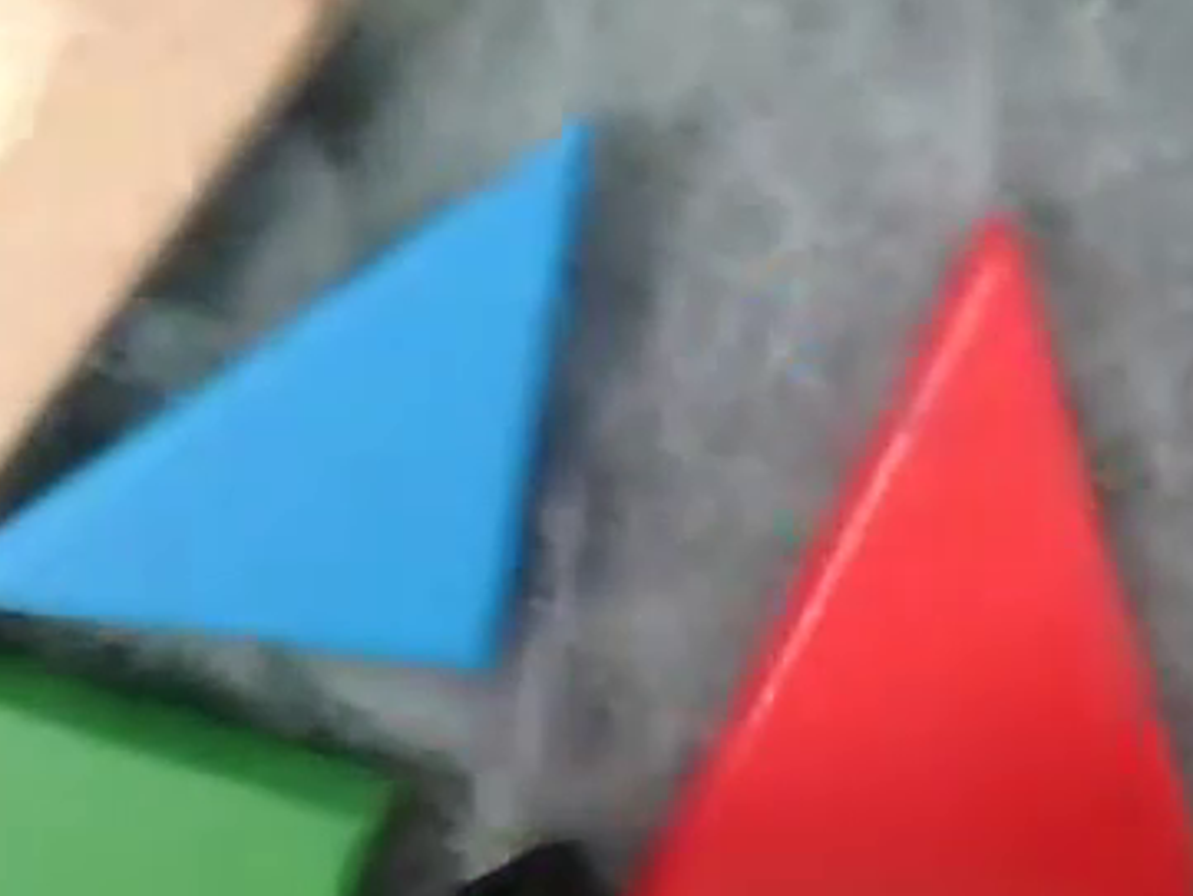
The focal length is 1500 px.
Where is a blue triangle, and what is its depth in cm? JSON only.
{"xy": [325, 471], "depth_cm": 9.0}
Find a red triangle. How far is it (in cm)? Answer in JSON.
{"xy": [966, 801], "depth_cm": 10.5}
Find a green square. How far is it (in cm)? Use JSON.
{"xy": [74, 884], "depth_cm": 10.5}
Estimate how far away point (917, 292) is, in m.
0.097
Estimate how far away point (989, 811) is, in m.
0.105
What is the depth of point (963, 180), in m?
0.095
